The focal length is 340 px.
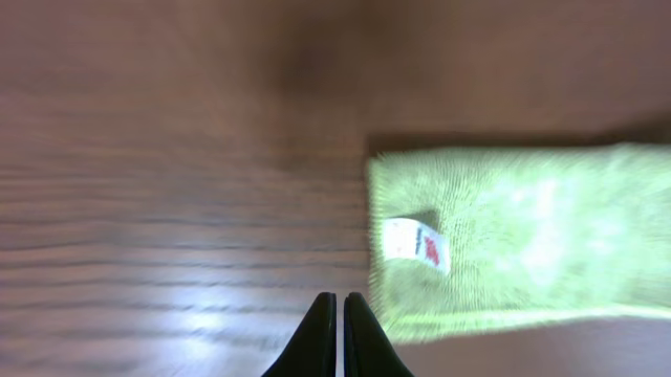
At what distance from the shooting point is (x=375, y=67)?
0.18 meters

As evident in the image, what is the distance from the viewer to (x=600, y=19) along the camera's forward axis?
0.20 meters

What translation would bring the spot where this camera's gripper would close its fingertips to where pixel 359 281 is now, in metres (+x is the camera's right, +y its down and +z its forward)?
(0.013, 0.018, 0.098)

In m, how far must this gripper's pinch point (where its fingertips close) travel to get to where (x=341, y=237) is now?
0.09

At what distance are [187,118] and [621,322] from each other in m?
0.30

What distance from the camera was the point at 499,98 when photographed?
194 millimetres

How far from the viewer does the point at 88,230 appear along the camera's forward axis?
0.17 meters

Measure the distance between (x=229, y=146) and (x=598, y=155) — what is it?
0.22 m

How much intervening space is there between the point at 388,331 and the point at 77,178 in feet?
0.59

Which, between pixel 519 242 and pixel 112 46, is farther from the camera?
pixel 519 242

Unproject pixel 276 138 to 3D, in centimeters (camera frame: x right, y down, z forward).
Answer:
(-3.2, -2.6, 17.6)

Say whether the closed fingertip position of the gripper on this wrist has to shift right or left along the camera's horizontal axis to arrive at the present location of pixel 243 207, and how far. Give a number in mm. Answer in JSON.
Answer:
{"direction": "left", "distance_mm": 48}

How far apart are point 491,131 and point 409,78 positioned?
0.06 meters

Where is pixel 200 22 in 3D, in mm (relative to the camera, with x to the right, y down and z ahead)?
(-67, -81, 164)

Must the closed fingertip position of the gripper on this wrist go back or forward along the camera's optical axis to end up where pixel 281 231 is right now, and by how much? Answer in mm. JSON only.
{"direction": "forward", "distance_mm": 87}

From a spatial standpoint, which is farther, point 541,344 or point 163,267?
point 541,344

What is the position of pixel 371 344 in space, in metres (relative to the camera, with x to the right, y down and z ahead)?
(0.006, 0.029, 0.064)

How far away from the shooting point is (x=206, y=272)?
7.02 inches

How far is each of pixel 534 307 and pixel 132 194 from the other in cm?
24.2

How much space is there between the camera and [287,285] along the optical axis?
0.612ft

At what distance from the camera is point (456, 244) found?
0.20 m

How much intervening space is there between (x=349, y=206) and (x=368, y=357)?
0.13 m

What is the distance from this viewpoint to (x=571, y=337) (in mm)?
223

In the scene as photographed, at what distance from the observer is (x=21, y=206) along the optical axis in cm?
16.1

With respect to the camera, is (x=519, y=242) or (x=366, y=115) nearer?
(x=366, y=115)
